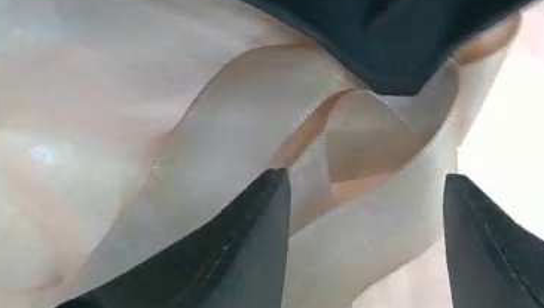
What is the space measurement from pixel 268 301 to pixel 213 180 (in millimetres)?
59

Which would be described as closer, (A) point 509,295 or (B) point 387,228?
(A) point 509,295

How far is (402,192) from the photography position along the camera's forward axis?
16.3 cm

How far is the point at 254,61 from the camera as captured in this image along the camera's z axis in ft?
0.55

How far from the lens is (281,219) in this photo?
0.13m

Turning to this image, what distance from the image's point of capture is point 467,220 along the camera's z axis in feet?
0.36

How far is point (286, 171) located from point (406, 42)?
0.04m

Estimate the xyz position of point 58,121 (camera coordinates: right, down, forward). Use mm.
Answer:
(-55, -9, 178)

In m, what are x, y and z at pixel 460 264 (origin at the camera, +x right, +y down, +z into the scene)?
(0.034, 0.020, 0.114)

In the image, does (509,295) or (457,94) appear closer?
(509,295)

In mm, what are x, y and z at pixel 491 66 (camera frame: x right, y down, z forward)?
(56, -22, 157)

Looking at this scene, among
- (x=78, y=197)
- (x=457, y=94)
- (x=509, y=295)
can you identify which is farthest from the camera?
(x=78, y=197)

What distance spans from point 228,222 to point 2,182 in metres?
0.11

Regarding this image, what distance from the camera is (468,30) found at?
13.5 centimetres

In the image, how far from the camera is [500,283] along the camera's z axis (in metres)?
0.08

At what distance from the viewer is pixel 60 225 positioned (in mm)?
202

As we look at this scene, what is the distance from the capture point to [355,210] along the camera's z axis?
164 mm

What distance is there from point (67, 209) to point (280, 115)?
7.3 cm

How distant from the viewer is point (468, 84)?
0.519 ft

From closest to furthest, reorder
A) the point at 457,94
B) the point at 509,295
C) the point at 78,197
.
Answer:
the point at 509,295, the point at 457,94, the point at 78,197

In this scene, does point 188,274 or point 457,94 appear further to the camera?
point 457,94

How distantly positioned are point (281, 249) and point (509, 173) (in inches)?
3.08

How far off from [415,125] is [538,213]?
4.9 cm
